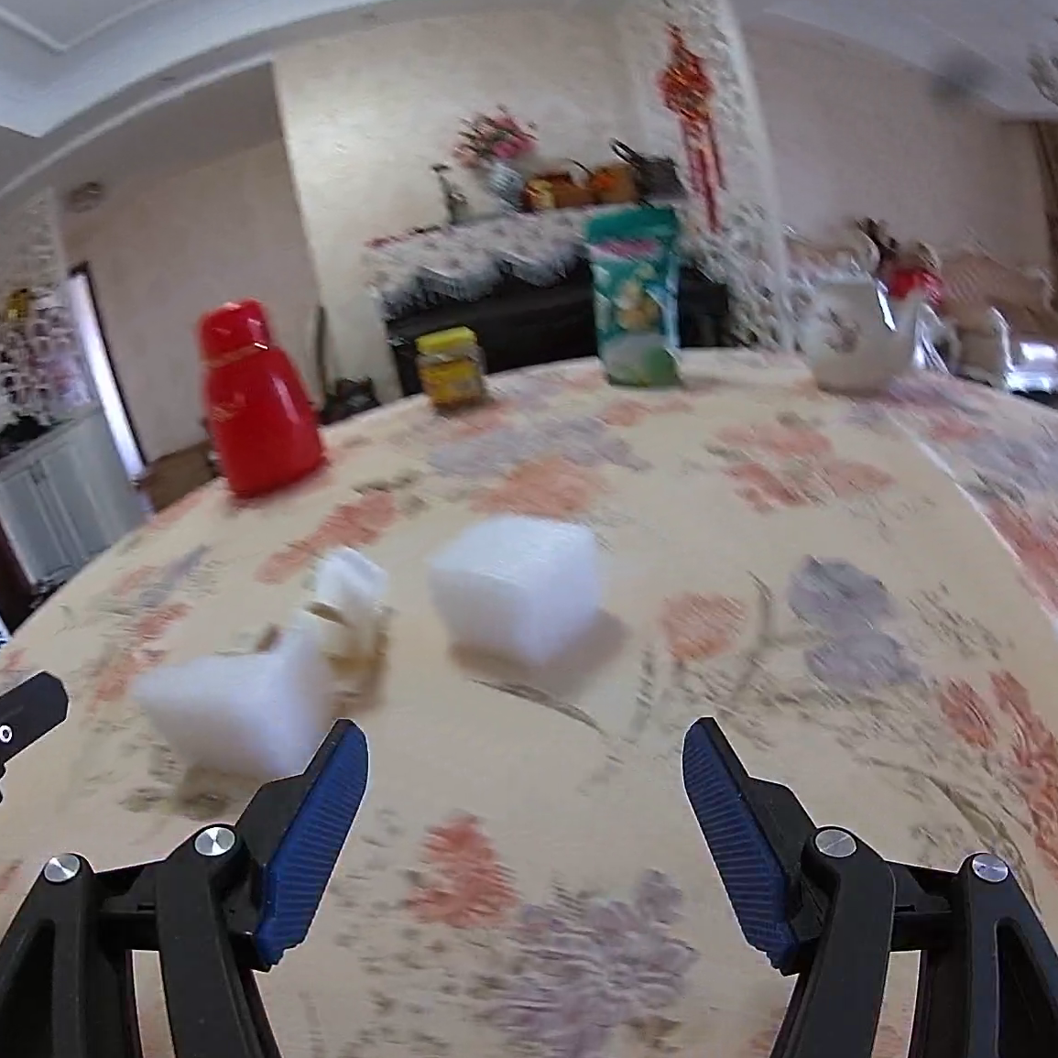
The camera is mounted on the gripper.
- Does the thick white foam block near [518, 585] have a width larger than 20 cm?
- No.
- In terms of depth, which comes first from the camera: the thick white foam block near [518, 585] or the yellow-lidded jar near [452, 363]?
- The thick white foam block.
